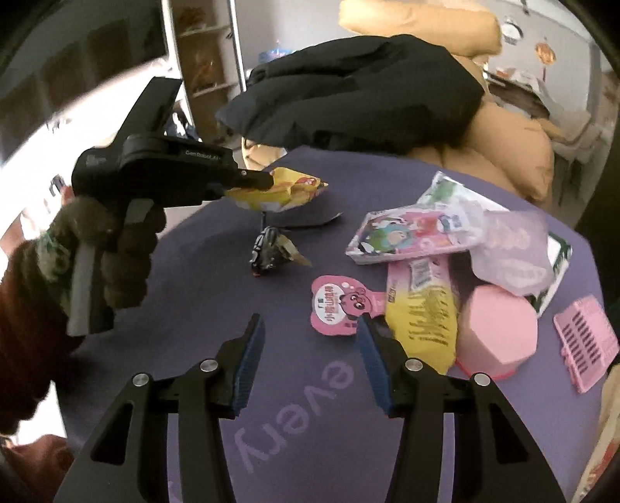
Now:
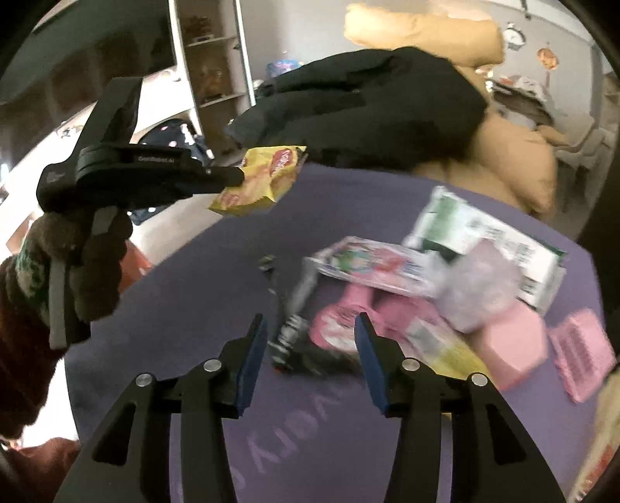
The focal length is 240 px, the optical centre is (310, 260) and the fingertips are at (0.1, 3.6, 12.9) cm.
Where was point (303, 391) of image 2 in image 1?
[298, 383]
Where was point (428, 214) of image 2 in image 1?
[427, 196]
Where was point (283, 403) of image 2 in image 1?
[274, 396]
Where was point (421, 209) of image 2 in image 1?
[417, 193]
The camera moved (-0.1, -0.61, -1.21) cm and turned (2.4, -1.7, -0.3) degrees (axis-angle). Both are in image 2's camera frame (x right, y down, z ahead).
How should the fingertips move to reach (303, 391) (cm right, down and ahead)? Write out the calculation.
Same point in image 1: (298, 383)
Lens distortion: too large to triangulate
Depth by eye ≈ 14.8 cm
Right of the camera ≈ -0.4 cm
Down from the camera ≈ 9.0 cm
From the fingertips = (right, down, depth) − fingertips = (-0.4, 9.0, 14.8) − (0.1, 3.6, 12.9) = (-0.5, 5.4, 1.9) cm
Between the fingers? no
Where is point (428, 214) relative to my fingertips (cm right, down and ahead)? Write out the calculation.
Same point in image 1: (427, 196)
Lens distortion: too large to triangulate
Depth by eye ≈ 21.7 cm
Right of the camera ≈ 11.9 cm
Down from the camera ≈ -4.7 cm
From the fingertips = (right, down, depth) − fingertips = (11.9, -4.7, 21.7) − (0.1, 3.6, 12.9) = (11.8, -8.3, 8.8) cm
Between the fingers? no
